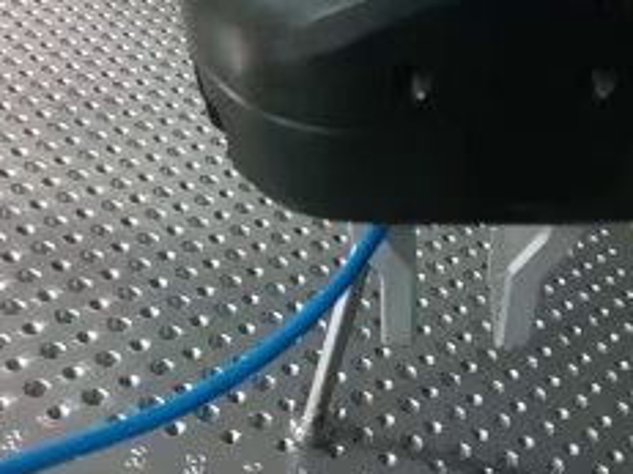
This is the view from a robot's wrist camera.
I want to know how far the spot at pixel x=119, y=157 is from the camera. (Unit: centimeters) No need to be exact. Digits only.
44
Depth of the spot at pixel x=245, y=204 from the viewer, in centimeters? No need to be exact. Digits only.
43
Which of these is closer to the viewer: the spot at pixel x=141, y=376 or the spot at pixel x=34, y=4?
spot at pixel x=141, y=376
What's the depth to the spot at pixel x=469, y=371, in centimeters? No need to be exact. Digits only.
36
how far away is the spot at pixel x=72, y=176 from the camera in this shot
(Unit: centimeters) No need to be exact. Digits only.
42
